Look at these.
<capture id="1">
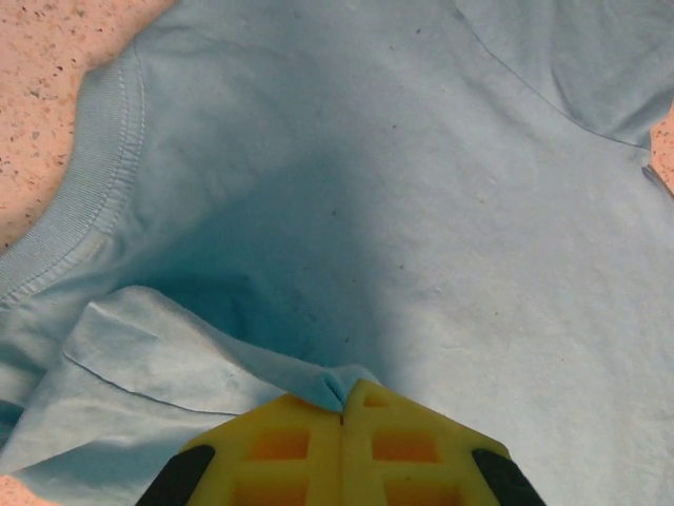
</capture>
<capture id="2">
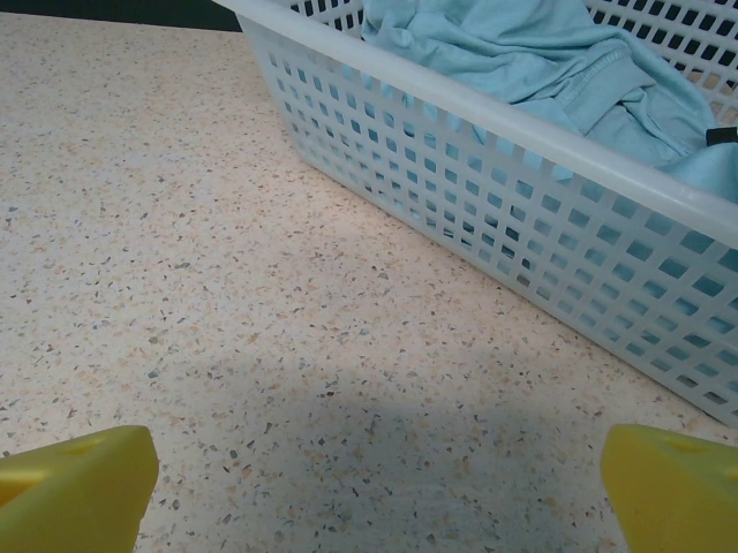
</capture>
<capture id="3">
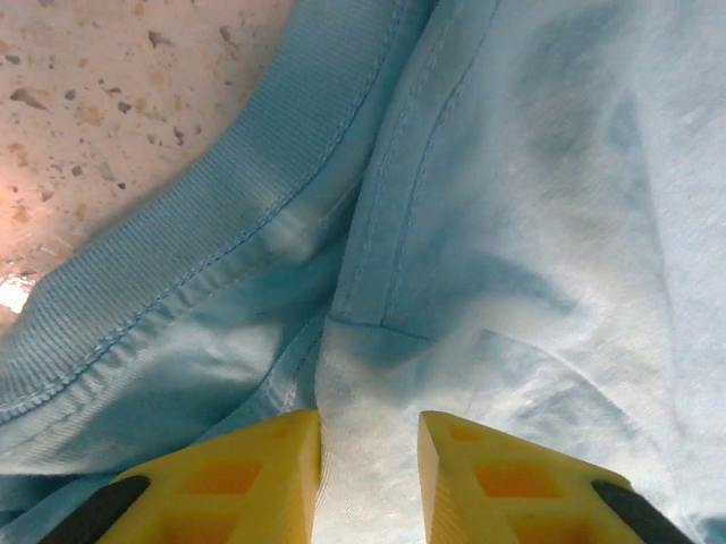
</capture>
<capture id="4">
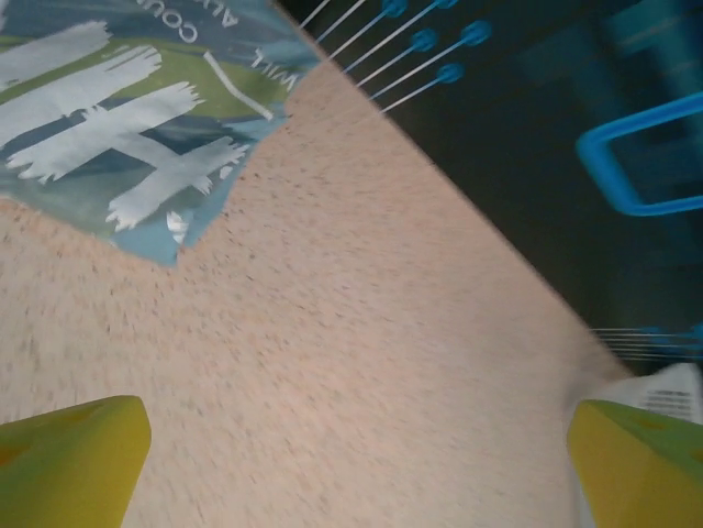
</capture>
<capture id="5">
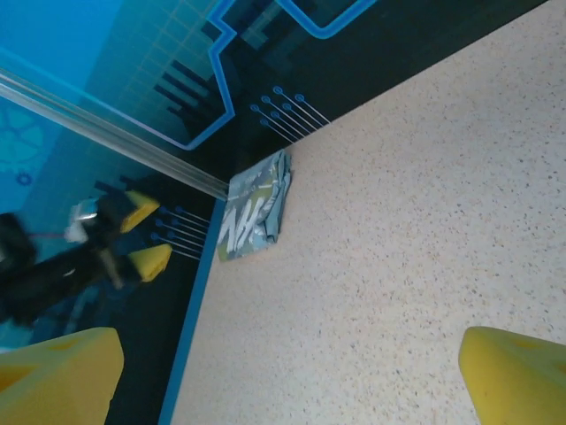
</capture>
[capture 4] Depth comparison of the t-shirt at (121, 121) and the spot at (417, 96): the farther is the spot at (417, 96).
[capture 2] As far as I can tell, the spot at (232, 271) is 226 mm from the camera.
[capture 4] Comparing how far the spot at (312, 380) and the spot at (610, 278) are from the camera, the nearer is the spot at (312, 380).
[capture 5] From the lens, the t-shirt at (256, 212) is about 719 mm away.
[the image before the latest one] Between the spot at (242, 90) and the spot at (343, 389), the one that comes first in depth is the spot at (242, 90).
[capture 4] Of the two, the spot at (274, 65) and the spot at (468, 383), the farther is the spot at (468, 383).
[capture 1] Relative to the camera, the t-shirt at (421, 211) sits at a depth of 231 mm.
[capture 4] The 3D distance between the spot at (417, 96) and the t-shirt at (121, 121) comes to 259 mm.
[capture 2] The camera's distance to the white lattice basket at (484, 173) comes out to 158 mm.
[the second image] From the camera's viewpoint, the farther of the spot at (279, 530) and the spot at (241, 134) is the spot at (241, 134).
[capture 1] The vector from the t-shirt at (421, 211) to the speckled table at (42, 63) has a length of 193 mm.
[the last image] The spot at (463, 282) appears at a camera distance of 372 mm.
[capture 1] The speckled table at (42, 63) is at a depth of 176 mm.
